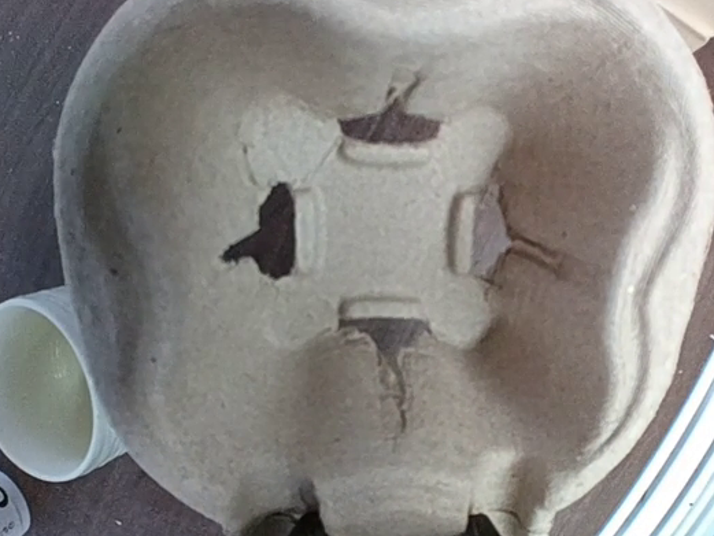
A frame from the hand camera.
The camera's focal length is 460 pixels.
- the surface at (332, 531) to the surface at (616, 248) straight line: 7.3 cm
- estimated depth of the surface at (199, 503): 7.5 cm
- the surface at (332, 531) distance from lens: 7.8 cm
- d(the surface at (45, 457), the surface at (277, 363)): 18.5 cm
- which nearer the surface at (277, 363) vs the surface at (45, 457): the surface at (277, 363)
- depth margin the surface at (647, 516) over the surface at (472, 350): 13.0 cm
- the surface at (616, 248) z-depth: 6.8 cm
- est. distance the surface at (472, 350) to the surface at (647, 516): 25.6 cm
